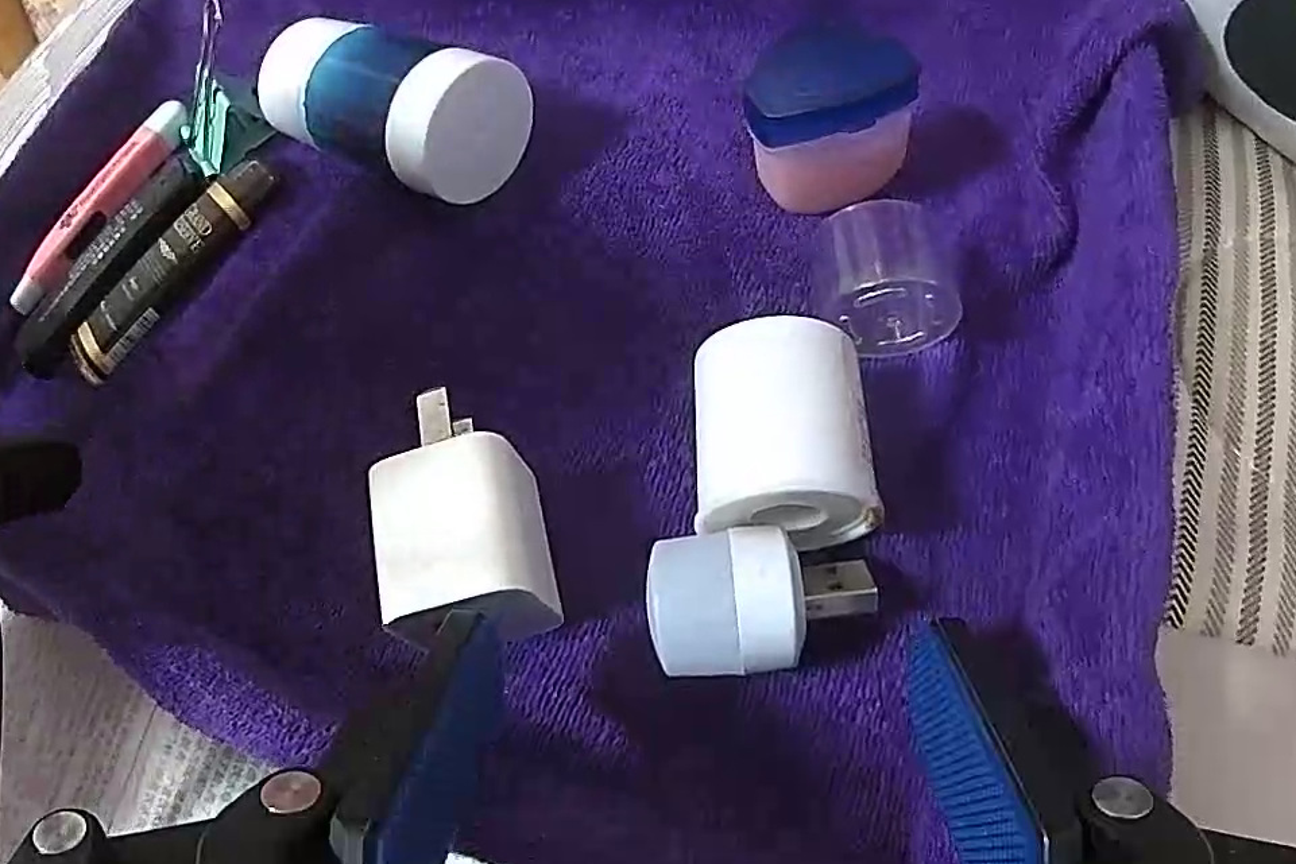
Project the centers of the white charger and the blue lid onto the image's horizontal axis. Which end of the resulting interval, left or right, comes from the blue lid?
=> right
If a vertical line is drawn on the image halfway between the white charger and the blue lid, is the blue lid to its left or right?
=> right
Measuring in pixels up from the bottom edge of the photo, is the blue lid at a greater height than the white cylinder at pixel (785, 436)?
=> yes
